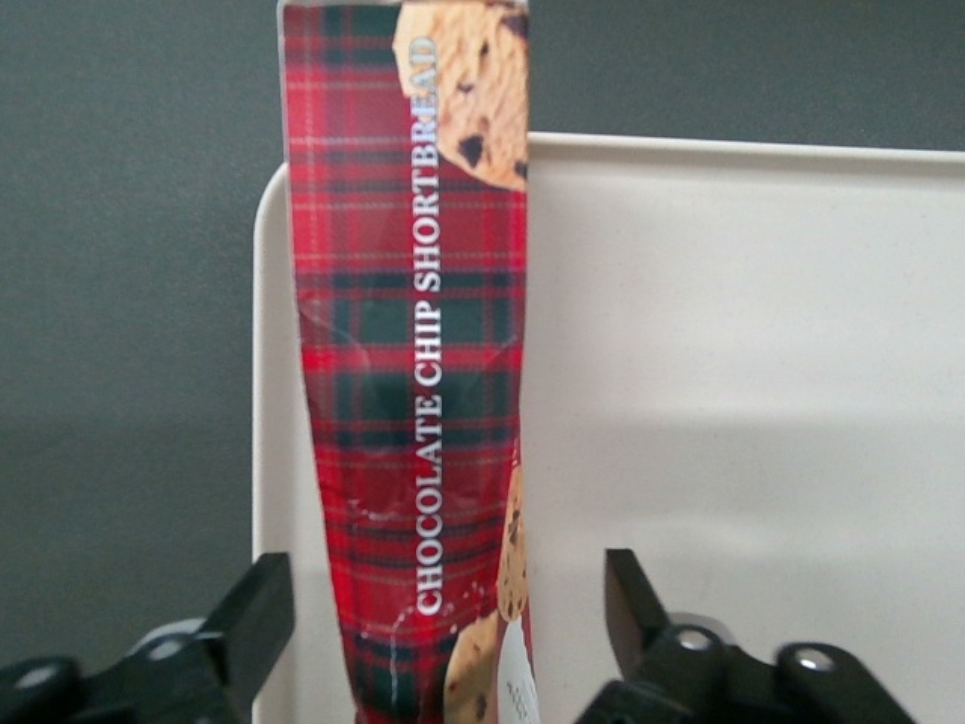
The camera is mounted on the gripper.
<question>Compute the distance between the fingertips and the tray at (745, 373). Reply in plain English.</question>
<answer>It's 11.5 cm.</answer>
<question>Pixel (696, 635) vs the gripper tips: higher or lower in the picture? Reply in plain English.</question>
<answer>In the picture, pixel (696, 635) appears lower than the gripper tips.</answer>
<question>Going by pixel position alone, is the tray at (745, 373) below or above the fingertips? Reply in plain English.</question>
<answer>In the camera image, the tray at (745, 373) is above the fingertips.</answer>
